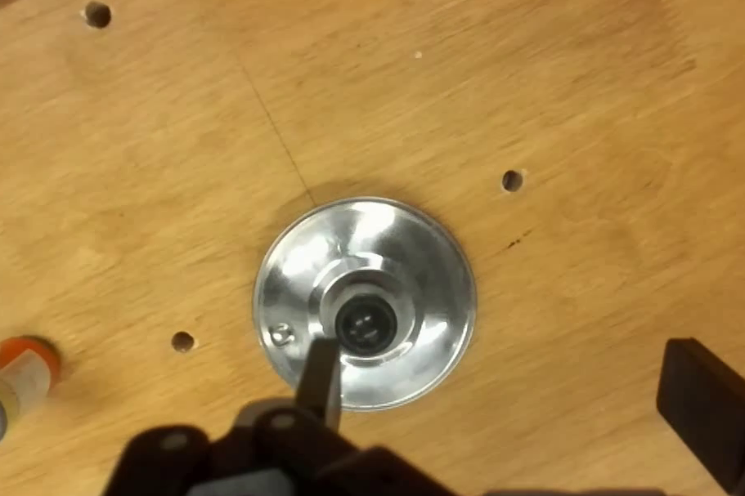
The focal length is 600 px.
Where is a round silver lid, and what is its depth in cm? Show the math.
Position in the image: (365, 276)
Opposite edges: (264, 259), (466, 345)
Span in pixels = sqrt((466 - 264)^2 + (345 - 259)^2) = 220 px
Physical span ≈ 9.3 cm
Distance = focal length * physical span / span in pixels = 600 * 9.3 / 220 = 25.4 cm
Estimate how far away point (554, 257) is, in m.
0.262
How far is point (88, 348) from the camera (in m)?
0.257
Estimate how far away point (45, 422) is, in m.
0.264
